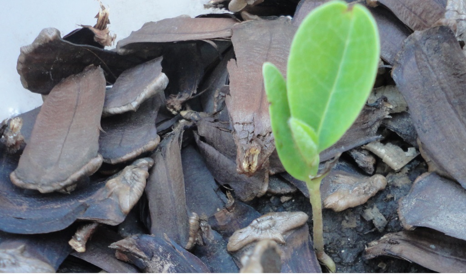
Operator: dist the green leaf seen at (282, 123) to the plant stem seen at (318, 222)? A rough figure will do. Spell it out.
Robot: one inch
Operator: how far away is the green leaf seen at (282, 123) from the camera in this shot
A rough figure will do. Spell it out.
Robot: four inches
